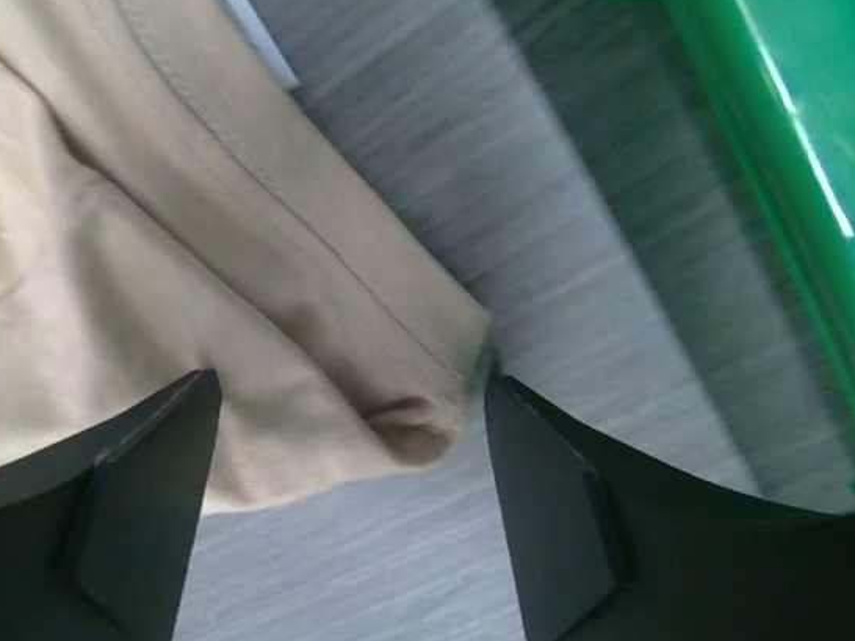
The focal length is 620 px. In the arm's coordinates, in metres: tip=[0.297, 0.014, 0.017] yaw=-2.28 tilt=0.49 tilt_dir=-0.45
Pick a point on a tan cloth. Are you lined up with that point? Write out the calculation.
Tan cloth: pixel (104, 212)
Spot straight below the gripper: (347, 391)
Offset right in the image ~ -0.051 m
Offset up in the image ~ 0.044 m
Image right, in the arm's axes = (cos(yaw), sin(yaw)) = (cos(-2.28), sin(-2.28)) = (-0.651, -0.759)
Image up, in the arm's axes = (-sin(yaw), cos(yaw)) = (0.759, -0.651)
Move = offset right * image right + offset up * image up = -0.051 * (-0.651, -0.759) + 0.044 * (0.759, -0.651) = (0.067, 0.010) m
New position = tip + move = (0.297, 0.014) + (0.067, 0.010) = (0.364, 0.024) m
Length of the move = sqrt(0.067**2 + 0.010**2) = 0.068 m
Lined up (within 0.02 m)? 0.068 >= 0.02, so no
